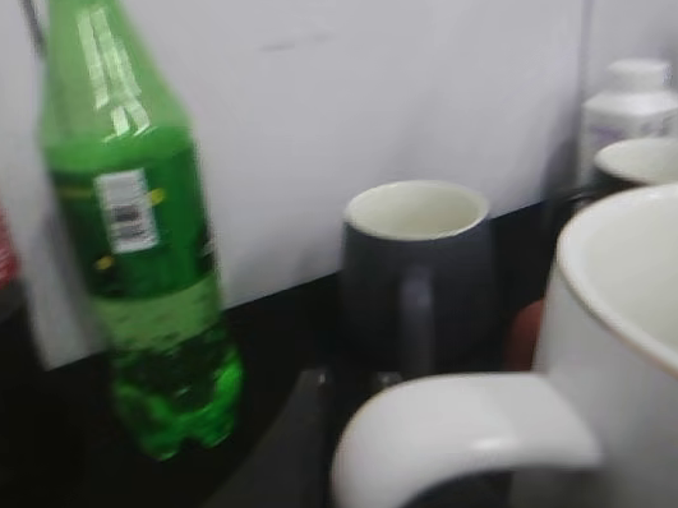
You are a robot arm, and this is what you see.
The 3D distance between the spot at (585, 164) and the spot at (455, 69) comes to 135 millimetres.
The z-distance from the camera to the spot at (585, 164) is 509 millimetres.
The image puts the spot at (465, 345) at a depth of 356 millimetres.
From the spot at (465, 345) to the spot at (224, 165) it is 188 millimetres.
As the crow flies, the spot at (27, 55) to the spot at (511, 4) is 338 millimetres.
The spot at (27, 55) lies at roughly 322 millimetres from the camera.
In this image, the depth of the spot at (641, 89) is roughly 462 millimetres.
